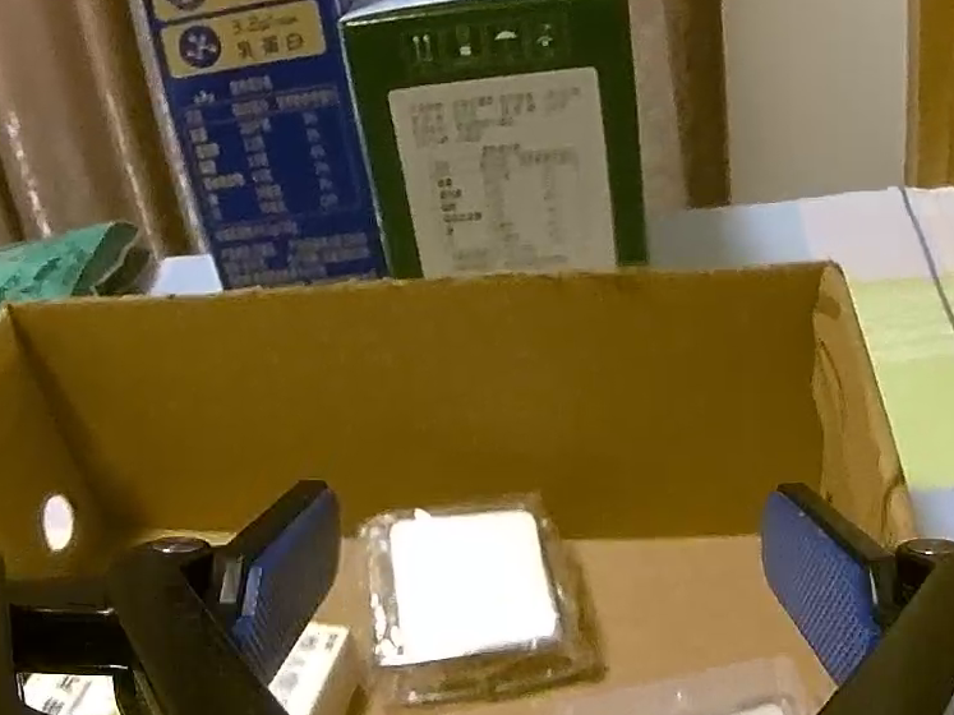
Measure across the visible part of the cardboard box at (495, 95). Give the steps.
Actual size ~ 12.1 cm
Endpoints: (359, 112), (633, 79)
Apparent size = sqrt((633 - 359)**2 + (112 - 79)**2) = 276 px
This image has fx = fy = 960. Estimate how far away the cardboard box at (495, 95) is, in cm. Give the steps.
Depth = focal length * actual size / apparent size = 960 * 12.1 / 276 = 42.1 cm
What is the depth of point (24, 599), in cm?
7.7
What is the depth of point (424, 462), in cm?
36.3
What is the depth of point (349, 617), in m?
0.36
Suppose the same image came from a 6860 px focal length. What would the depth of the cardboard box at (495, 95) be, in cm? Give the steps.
Depth = focal length * actual size / apparent size = 6860 * 12.1 / 276 = 300.7 cm
